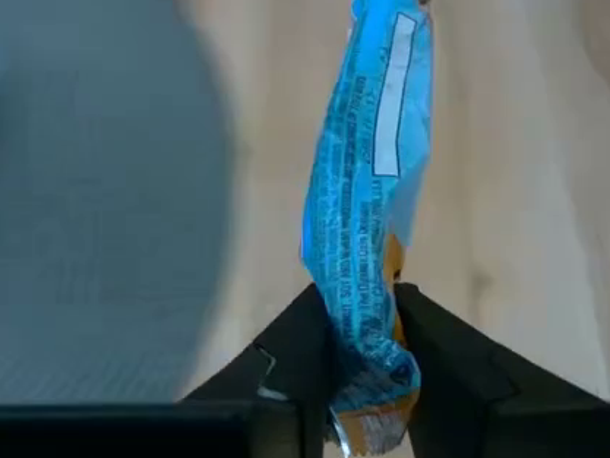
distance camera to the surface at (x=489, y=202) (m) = 0.19
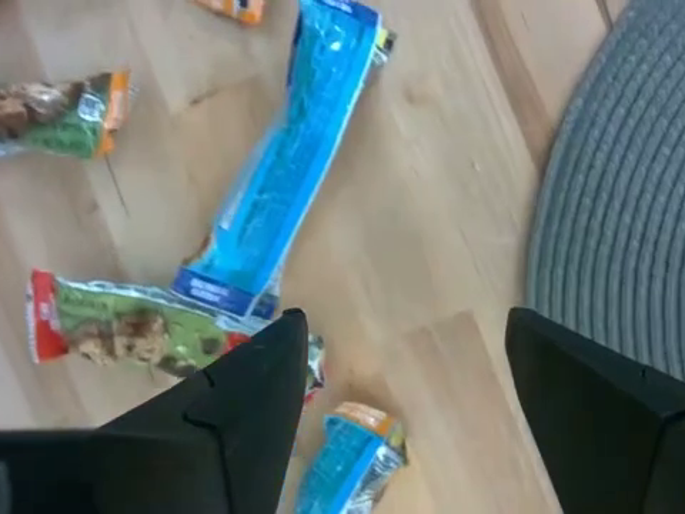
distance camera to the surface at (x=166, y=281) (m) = 0.21
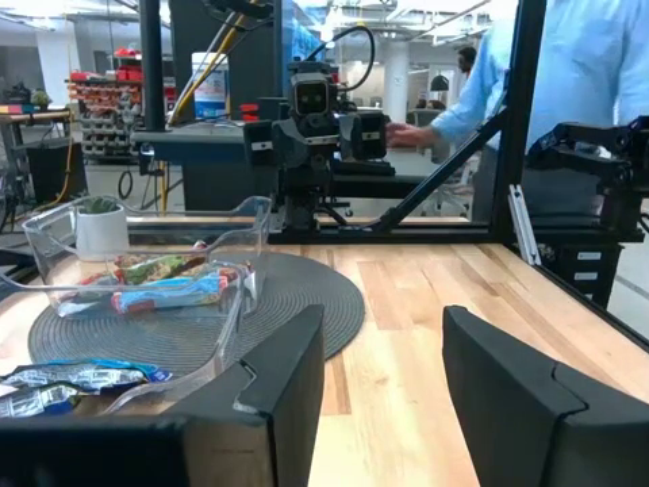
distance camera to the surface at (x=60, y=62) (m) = 3.91
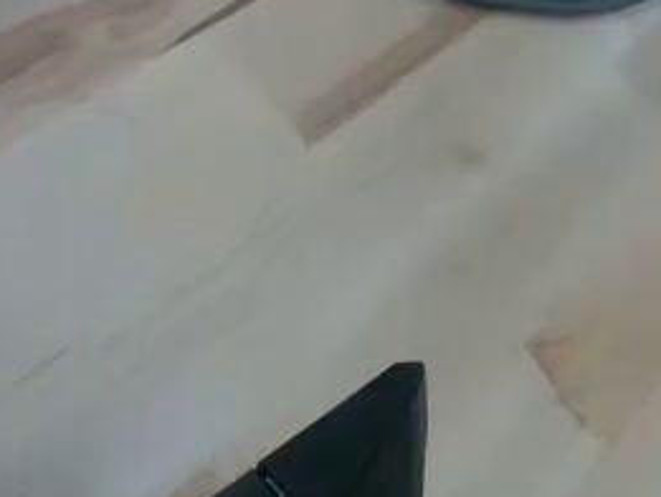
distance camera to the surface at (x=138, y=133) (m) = 0.22
